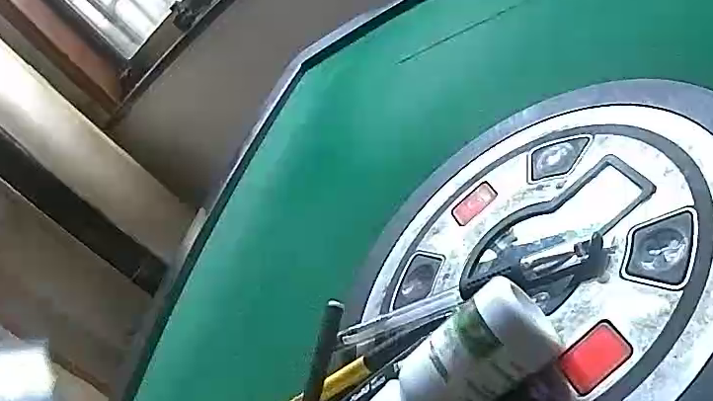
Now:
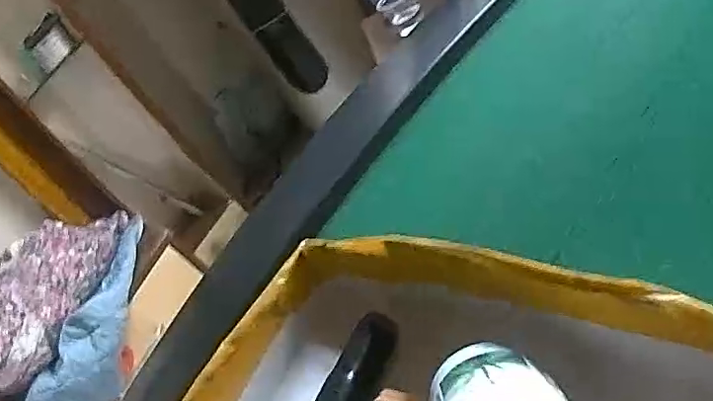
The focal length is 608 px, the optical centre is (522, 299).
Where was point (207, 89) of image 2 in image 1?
[113, 336]
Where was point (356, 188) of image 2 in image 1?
out of view
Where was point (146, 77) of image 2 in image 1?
[58, 341]
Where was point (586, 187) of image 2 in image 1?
[197, 377]
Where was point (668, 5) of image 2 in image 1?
[251, 234]
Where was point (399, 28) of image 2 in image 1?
hidden
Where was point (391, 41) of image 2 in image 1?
hidden
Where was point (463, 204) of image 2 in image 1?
out of view
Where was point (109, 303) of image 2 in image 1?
out of view
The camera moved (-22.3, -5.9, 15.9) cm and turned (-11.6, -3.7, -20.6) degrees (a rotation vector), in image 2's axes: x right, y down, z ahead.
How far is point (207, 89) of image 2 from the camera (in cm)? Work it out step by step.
Match in image 1: (113, 336)
Lens distortion: too large to triangulate
Depth by eye ≈ 166.1 cm
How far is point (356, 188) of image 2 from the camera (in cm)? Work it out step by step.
Match in image 1: out of view, so can't triangulate
Depth by eye ≈ 29.9 cm
